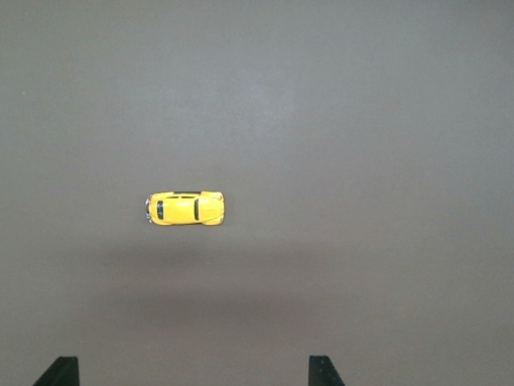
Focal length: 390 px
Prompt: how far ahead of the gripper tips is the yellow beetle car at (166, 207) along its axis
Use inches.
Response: 14.7

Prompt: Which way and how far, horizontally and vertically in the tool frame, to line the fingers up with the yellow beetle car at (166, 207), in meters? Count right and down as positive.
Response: (-0.062, -0.042)

